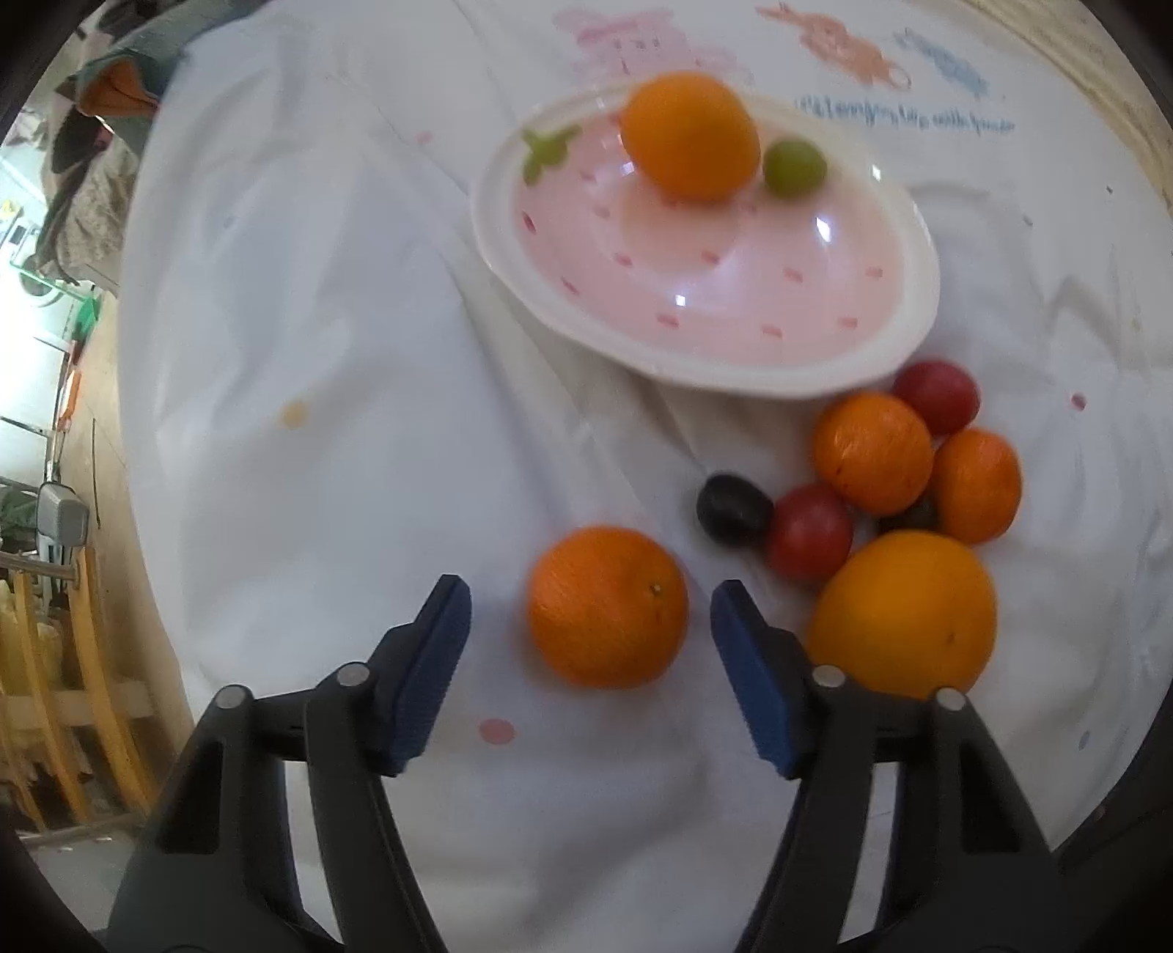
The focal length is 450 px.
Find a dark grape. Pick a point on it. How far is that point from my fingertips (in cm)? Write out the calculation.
Where the fingertips would meet: at (588, 588), depth ≈ 13.1 cm
Dark grape: at (734, 508), depth ≈ 12.8 cm
Forward = object depth - fingertip depth = 12.8 - 13.1 = -0.3 cm
Right of the fingertips ≈ 4.3 cm
Down from the fingertips ≈ -2.4 cm
Total distance = √(forward² + right² + down²) = √((-0.3)² + 4.3² + (-2.4)²) = 4.9 cm
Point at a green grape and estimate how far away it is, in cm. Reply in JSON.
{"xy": [794, 167], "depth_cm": 15.8}
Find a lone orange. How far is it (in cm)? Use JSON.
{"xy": [607, 607], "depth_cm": 10.4}
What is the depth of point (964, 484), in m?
0.12
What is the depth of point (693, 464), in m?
0.14
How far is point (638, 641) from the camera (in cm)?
10.4
